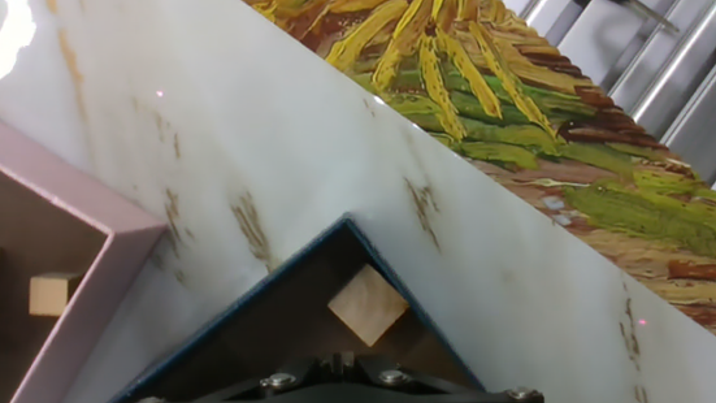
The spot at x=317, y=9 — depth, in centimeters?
About 32 centimeters
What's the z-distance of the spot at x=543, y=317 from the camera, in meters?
About 0.33 meters
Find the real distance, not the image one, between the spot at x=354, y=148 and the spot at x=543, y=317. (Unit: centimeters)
About 14 centimeters
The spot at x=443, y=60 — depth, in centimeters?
About 33 centimeters
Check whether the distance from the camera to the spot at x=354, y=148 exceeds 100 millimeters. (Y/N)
Y
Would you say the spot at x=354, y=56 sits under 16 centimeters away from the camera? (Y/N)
N
